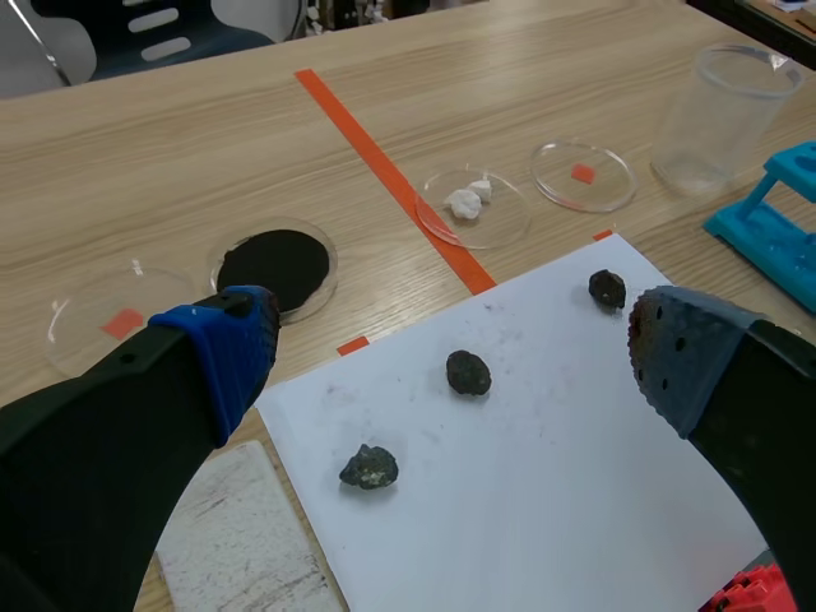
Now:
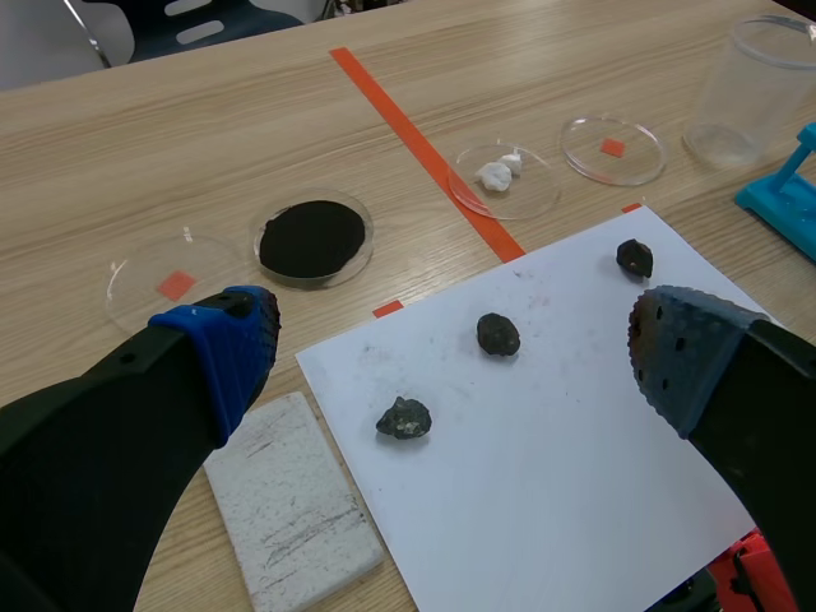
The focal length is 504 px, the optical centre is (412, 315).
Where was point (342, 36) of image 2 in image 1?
[309, 57]
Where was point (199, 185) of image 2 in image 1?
[153, 214]
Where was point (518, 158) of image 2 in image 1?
[487, 185]
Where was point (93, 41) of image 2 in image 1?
[51, 57]
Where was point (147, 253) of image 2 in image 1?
[94, 288]
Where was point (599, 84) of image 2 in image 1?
[568, 109]
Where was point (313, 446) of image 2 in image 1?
[270, 502]
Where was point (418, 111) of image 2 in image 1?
[386, 135]
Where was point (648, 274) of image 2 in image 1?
[621, 305]
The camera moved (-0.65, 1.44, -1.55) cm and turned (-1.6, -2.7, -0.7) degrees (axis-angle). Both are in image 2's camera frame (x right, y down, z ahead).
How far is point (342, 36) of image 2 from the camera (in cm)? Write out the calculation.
Match in image 1: (309, 57)
Lens distortion: small
With the camera's turn undone = (309, 57) rotated by (1.6, 2.7, 0.7) degrees = (335, 40)
Parallax in x = 335 - 342 = -7 px, too small to triangulate
Depth ≈ 54.0 cm
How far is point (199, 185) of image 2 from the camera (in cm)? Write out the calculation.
Match in image 1: (153, 214)
Lens distortion: small
With the camera's turn undone = (153, 214) rotated by (1.6, 2.7, 0.7) degrees = (182, 199)
Parallax in x = 182 - 199 = -17 px
Pixels from centre = 182 - 412 = -230 px
Depth = (focal length · move right - pixels from centre · move ahead) / parallax = (504 · (-0.65) - (-230) · (-1.55)) / (-17) = (-327.6 - 356.5) / (-17) = -684.1 / (-17) = 40.2 cm
